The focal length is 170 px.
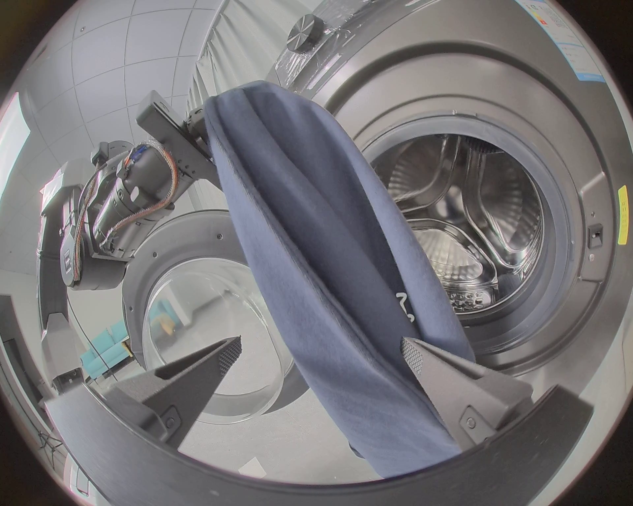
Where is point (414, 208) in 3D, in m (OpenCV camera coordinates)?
(0.270, -0.123, 0.427)

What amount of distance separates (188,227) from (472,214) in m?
0.607

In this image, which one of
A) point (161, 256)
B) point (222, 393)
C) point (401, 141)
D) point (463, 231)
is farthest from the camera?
point (463, 231)

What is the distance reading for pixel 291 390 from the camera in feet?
1.021

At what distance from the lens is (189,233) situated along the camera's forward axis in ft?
0.825

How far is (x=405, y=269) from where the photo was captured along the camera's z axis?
100 millimetres

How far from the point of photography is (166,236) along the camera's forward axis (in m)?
0.240

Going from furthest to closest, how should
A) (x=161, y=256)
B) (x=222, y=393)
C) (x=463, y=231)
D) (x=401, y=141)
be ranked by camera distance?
(x=463, y=231)
(x=222, y=393)
(x=161, y=256)
(x=401, y=141)

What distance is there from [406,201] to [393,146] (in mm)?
329

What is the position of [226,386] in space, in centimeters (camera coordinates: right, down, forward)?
(-19.9, 29.4, 28.6)

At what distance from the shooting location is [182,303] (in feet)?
0.830

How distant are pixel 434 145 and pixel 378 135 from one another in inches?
11.68

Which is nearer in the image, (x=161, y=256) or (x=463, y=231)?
(x=161, y=256)

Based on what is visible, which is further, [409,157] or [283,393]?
[409,157]

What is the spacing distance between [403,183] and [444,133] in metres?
0.337

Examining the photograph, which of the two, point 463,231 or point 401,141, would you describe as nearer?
point 401,141

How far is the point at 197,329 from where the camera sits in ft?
0.871

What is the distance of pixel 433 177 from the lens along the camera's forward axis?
13.93 inches

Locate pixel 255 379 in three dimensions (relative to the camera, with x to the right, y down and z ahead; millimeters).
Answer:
(-131, 270, 300)

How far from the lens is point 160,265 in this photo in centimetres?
23.9

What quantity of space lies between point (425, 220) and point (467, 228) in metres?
0.114

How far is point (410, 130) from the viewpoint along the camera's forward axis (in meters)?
0.134
